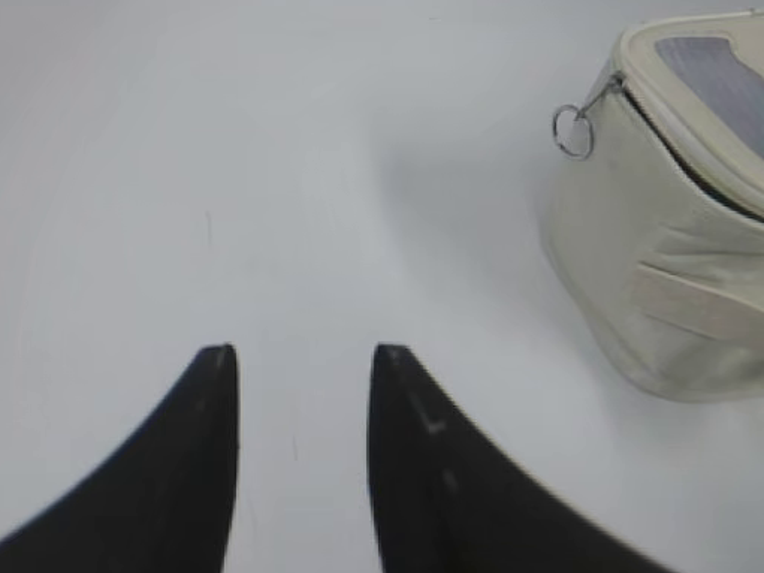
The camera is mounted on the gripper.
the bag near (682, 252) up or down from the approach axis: down
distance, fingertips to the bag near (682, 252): 10.6 inches
